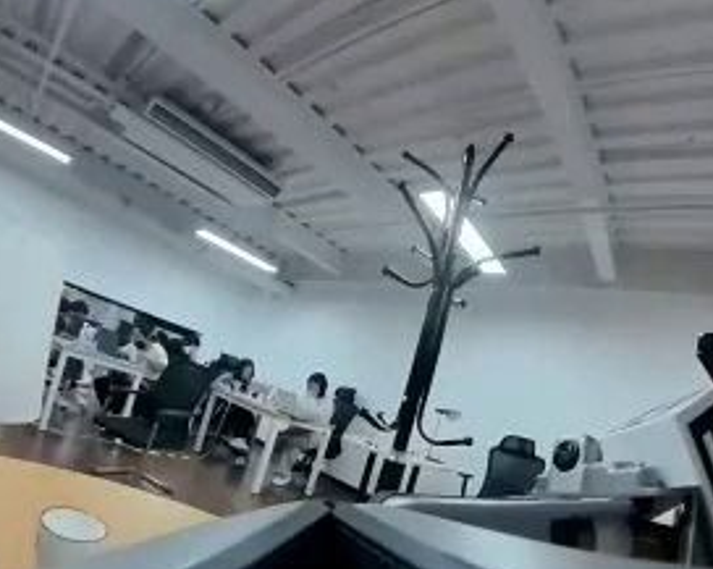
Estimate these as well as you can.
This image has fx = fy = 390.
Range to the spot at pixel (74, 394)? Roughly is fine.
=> Its depth is about 366 cm.
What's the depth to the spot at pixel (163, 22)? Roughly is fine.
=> Roughly 199 cm from the viewpoint.
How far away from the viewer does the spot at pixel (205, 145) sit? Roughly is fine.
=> Somewhere near 322 cm.
